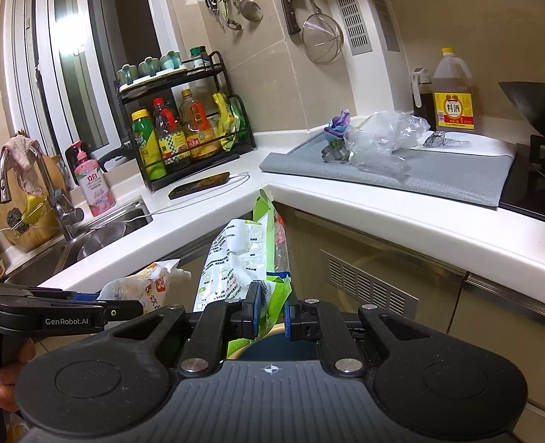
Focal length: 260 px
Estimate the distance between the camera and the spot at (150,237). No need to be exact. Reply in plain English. The spot at (150,237) is at a depth of 435 mm.
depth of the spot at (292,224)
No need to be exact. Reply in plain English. From the lens, the spot at (292,224) is about 555 mm away.
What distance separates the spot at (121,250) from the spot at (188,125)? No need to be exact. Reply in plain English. A string stretched from the spot at (121,250) to the spot at (188,125) would measure 540 mm.
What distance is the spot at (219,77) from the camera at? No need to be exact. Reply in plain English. The scene depth at the spot at (219,77) is 912 mm.
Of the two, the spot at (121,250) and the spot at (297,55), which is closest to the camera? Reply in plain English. Between the spot at (121,250) and the spot at (297,55), the one more in the foreground is the spot at (121,250).
